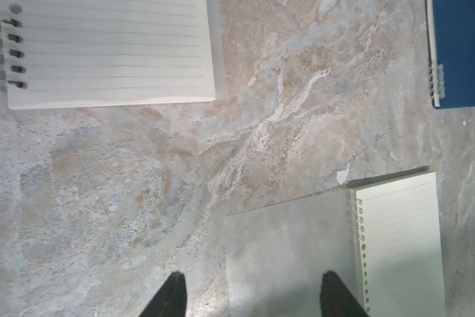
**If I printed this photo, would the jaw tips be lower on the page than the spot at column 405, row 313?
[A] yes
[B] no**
B

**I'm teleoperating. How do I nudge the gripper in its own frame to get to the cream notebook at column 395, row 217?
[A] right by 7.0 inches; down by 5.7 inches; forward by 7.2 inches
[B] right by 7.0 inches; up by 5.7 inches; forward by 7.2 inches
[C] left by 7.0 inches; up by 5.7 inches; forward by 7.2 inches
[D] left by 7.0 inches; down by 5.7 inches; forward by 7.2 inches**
A

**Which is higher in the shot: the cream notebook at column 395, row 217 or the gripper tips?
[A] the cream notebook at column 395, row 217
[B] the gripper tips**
A

